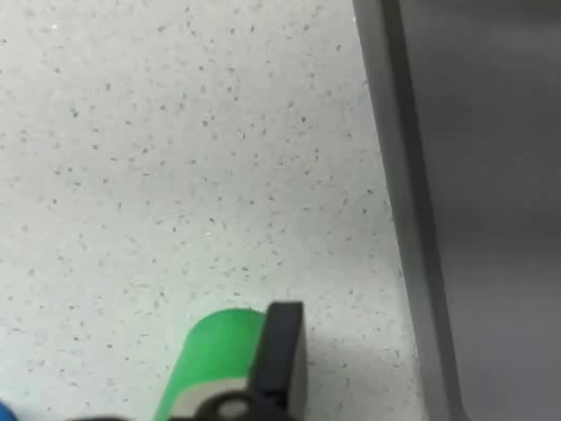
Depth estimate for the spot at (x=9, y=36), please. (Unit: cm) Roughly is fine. about 35 cm
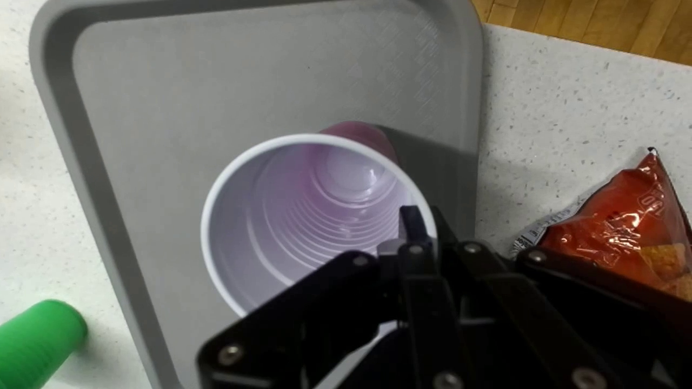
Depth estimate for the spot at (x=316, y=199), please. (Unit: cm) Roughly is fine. about 24 cm
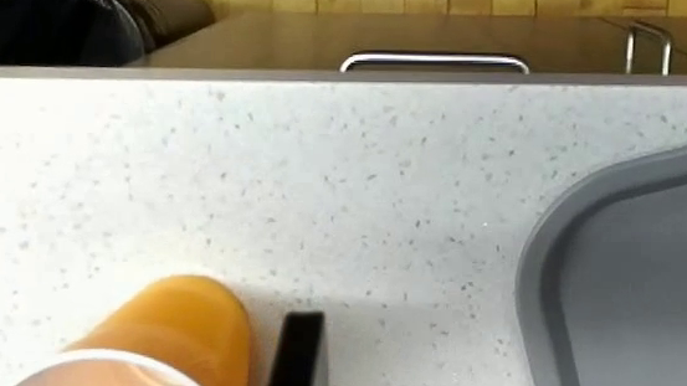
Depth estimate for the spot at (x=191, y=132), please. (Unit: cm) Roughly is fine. about 39 cm
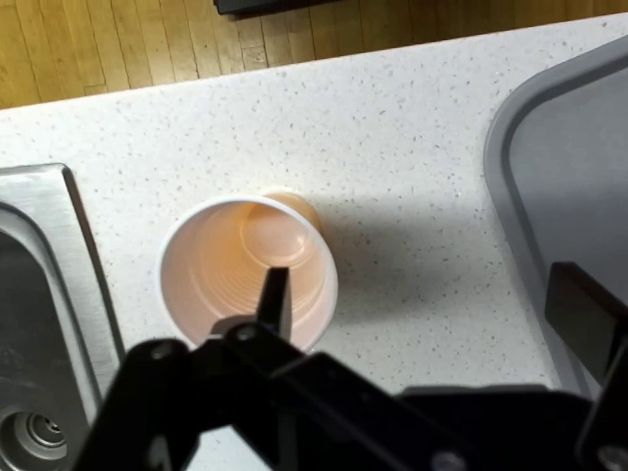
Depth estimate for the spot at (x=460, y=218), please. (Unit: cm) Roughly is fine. about 34 cm
